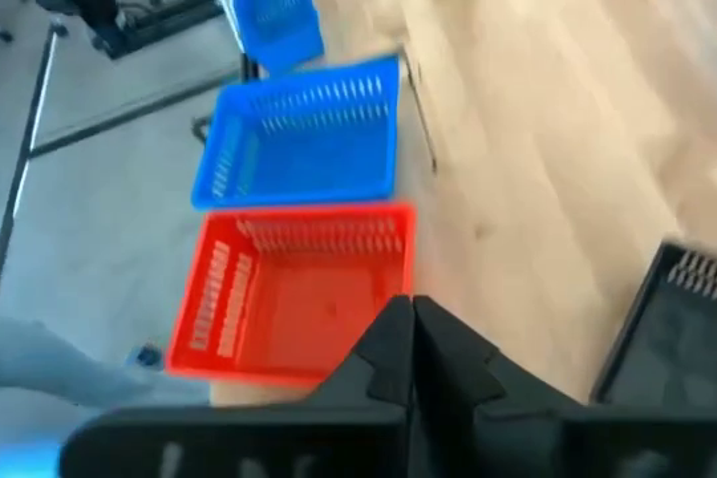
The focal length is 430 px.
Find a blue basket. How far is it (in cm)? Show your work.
Location: (276, 21)
Edges: (241, 39), (318, 25)
Span in pixels = sqrt((318 - 241)**2 + (39 - 25)**2) = 78 px
Actual span ~ 11.7 cm
Distance from the camera = focal length * actual span / span in pixels = 430 * 11.7 / 78 = 64.5 cm
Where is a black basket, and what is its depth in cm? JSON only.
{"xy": [704, 352], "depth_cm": 35.9}
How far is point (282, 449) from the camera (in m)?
0.035
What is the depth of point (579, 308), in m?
0.404
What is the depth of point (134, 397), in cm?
100.5
